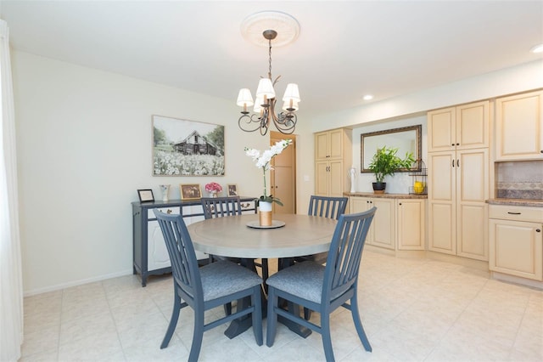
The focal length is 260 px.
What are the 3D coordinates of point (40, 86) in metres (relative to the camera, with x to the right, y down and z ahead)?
(-2.31, -0.95, 2.60)

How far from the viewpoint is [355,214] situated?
4.82ft

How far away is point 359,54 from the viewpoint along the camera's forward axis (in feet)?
8.41

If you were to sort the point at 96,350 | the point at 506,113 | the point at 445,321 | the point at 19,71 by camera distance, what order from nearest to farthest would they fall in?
the point at 96,350, the point at 445,321, the point at 19,71, the point at 506,113

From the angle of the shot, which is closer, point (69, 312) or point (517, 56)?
point (69, 312)

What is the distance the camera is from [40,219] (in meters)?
2.61

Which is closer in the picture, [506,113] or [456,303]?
[456,303]

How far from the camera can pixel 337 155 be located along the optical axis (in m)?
4.80

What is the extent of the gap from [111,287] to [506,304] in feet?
12.5

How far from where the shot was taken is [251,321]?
6.49 feet

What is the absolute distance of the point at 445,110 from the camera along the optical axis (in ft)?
11.4

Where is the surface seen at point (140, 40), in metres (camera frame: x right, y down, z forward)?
(-1.15, -1.24, 2.29)

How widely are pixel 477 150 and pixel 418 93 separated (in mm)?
1075

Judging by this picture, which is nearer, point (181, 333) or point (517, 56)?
point (181, 333)

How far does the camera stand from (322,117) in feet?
16.4

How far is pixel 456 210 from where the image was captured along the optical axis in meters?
3.38

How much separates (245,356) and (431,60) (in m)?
3.16

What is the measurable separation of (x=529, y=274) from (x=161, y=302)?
12.0 ft

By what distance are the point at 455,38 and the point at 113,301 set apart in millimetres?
3889

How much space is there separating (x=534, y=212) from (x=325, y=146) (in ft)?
10.0

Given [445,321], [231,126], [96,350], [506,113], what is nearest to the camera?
[96,350]

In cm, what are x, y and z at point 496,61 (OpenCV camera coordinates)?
(239, -126, 275)

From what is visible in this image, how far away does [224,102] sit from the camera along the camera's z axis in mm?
3969
